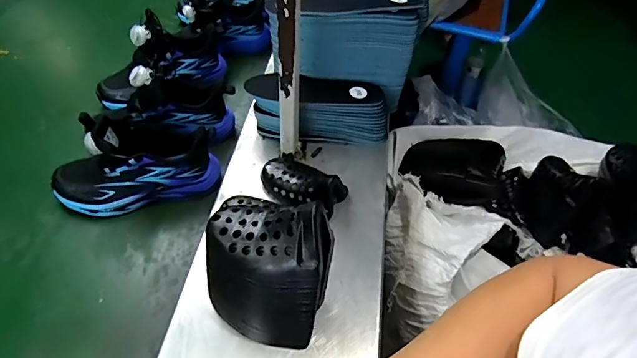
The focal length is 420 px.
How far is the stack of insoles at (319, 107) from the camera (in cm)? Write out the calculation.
Opposite edges: (254, 104), (388, 114)
True size ≈ 21.3 cm
Size in pixels = √((388 - 254)² + (114 - 104)²) = 134 px
Depth = focal length × true size / size in pixels = 420 × 21.3 / 134 = 66.8 cm
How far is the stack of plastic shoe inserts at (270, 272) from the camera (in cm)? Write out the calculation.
Opposite edges: (267, 200), (267, 345)
True size ≈ 15.2 cm
Size in pixels = 345 - 200 = 145 px
Depth = focal length × true size / size in pixels = 420 × 15.2 / 145 = 44.0 cm
